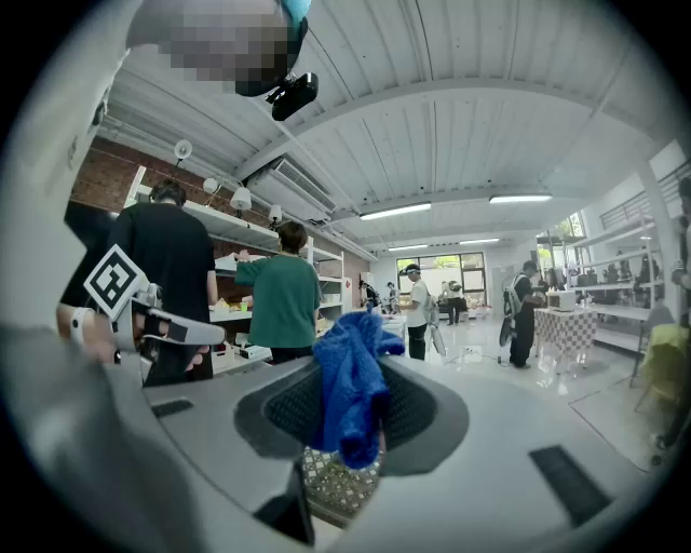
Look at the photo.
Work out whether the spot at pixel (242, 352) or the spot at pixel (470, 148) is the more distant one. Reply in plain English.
The spot at pixel (470, 148) is deeper.

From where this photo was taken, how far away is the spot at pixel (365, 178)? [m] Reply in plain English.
The depth is 2.3 m.

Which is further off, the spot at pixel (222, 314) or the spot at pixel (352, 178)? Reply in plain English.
The spot at pixel (352, 178) sits farther back.

